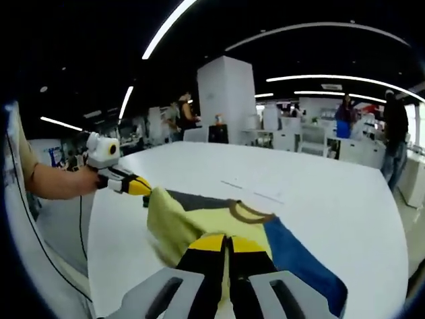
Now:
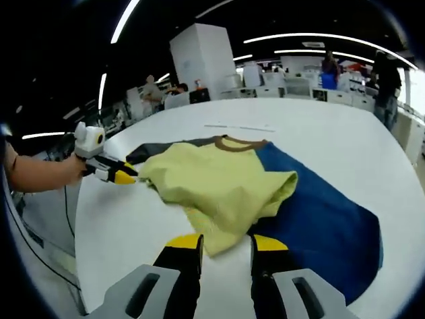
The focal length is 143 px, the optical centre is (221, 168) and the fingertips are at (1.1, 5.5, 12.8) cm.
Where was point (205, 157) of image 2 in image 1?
[219, 223]
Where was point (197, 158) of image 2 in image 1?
[212, 222]
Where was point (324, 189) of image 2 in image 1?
[310, 263]
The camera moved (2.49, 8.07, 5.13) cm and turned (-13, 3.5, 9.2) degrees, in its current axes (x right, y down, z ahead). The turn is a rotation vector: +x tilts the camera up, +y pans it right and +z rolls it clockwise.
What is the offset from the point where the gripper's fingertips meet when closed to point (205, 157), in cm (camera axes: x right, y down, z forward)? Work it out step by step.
Match in image 1: (219, 223)
Lens distortion: too large to triangulate
Depth: about 29.1 cm
Right of the camera = (x - centre x) * depth / focal length = (205 - 221) * 29.1 / 143 = -3.3 cm
Down from the camera = (y - centre y) * depth / focal length = (157 - 168) * 29.1 / 143 = -2.2 cm
From the fingertips = (right, down, depth) - fingertips = (-3.3, -2.2, 29.1) - (1.1, 5.5, 12.8) = (-4.4, -7.7, 16.3) cm
Would the fingertips close on that exact spot? no
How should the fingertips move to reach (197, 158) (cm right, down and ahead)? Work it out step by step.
Match in image 1: (212, 222)
Lens distortion: too large to triangulate
Depth: about 28.2 cm
Right of the camera = (x - centre x) * depth / focal length = (197 - 221) * 28.2 / 143 = -4.7 cm
Down from the camera = (y - centre y) * depth / focal length = (158 - 168) * 28.2 / 143 = -2.0 cm
From the fingertips = (right, down, depth) - fingertips = (-4.7, -2.0, 28.2) - (1.1, 5.5, 12.8) = (-5.8, -7.5, 15.4) cm
Would the fingertips close on that exact spot? no
